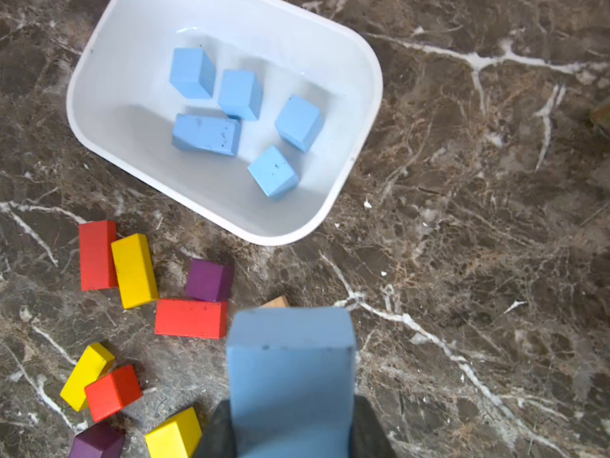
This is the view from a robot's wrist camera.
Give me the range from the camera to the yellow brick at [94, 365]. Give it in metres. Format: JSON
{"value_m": 0.308}
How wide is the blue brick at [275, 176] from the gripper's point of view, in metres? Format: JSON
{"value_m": 0.030}
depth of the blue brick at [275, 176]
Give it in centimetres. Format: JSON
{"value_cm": 28.2}
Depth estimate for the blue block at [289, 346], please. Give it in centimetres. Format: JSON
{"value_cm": 7.3}
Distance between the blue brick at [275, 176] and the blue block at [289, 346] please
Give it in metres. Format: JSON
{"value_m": 0.218}
